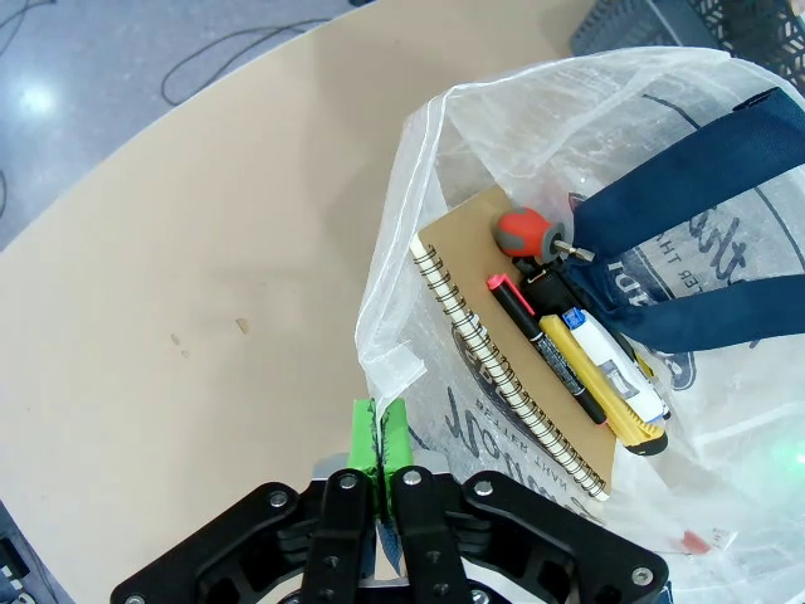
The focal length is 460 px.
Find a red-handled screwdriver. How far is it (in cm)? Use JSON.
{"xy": [535, 237], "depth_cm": 26.4}
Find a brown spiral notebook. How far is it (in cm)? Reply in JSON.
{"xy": [503, 364], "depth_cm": 24.3}
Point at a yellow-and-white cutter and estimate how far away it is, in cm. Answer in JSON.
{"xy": [611, 385], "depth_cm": 26.7}
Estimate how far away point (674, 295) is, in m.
0.225
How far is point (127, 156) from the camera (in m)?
0.326
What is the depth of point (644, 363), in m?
0.270
